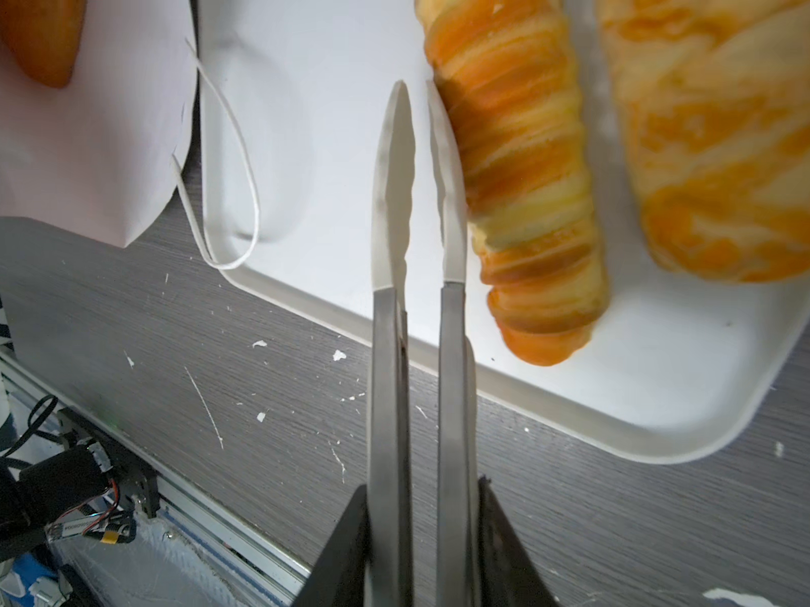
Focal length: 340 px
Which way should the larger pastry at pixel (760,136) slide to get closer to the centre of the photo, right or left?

left

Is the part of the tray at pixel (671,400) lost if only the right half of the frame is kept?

no

